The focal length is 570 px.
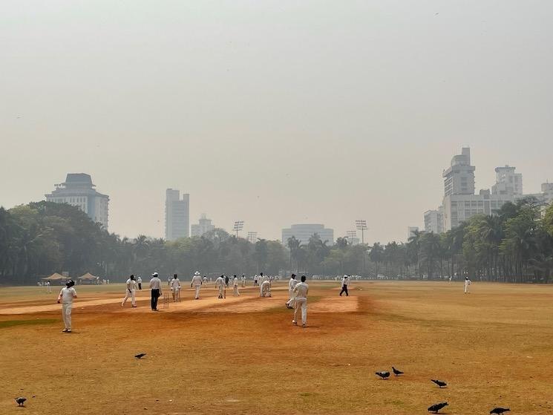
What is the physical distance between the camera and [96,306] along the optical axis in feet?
139

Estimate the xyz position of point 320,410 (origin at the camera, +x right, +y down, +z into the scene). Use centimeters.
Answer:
(90, 416, 1162)

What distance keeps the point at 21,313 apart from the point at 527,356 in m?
30.9

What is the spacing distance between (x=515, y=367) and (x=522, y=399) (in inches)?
170

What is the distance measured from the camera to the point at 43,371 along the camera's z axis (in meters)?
16.2

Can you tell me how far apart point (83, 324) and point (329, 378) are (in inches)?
704

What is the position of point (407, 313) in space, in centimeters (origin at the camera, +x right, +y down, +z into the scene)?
(791, 643, 3428)

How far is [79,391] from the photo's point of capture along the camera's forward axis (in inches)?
532

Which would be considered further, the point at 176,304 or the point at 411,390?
the point at 176,304

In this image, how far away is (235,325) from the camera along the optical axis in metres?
27.6

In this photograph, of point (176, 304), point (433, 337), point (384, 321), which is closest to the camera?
point (433, 337)

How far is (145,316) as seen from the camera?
106 ft

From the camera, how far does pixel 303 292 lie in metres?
26.6

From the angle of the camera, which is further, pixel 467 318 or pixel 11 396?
pixel 467 318

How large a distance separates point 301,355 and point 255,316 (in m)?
13.1

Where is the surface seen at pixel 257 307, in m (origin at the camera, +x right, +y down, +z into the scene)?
(-1.32, 6.88, 38.88)

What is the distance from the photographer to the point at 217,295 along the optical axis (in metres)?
58.2

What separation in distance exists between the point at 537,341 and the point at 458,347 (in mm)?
3480

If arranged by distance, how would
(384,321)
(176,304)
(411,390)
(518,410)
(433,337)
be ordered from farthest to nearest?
(176,304)
(384,321)
(433,337)
(411,390)
(518,410)

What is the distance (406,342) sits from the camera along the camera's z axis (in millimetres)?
21766

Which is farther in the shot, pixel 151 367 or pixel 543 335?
pixel 543 335

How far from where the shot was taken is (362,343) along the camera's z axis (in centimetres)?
2162

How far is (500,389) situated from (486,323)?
16174mm
